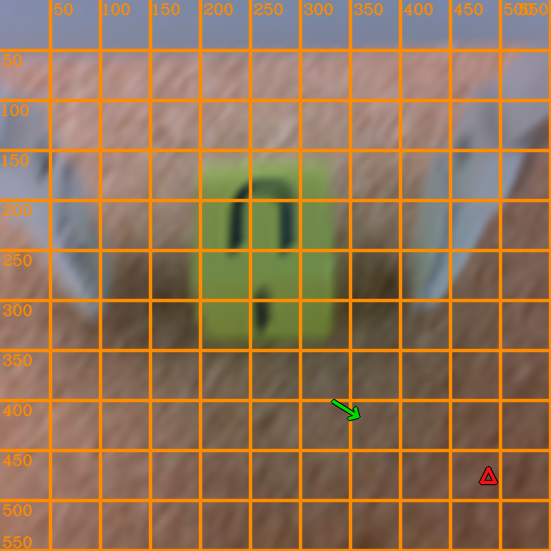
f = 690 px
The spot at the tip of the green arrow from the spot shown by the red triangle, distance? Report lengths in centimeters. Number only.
3.3
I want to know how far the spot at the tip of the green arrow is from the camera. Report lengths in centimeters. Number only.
17.4
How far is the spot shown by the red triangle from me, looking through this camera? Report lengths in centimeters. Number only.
16.5
